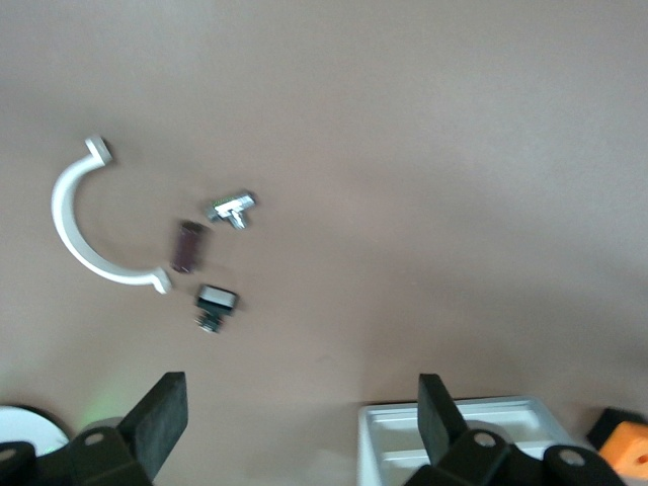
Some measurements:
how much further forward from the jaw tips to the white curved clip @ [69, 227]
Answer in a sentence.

Looking down the gripper's axis, the fingertips are behind the white curved clip @ [69, 227] by 0.321 meters.

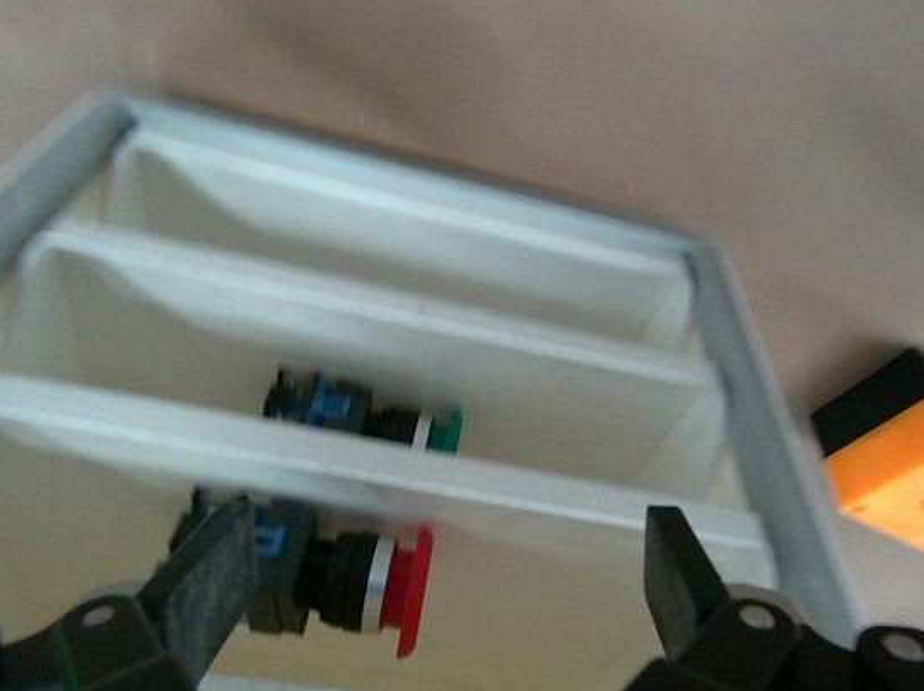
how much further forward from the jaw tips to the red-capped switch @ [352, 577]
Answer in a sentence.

Looking down the gripper's axis, the fingertips are behind the red-capped switch @ [352, 577] by 0.032 meters.

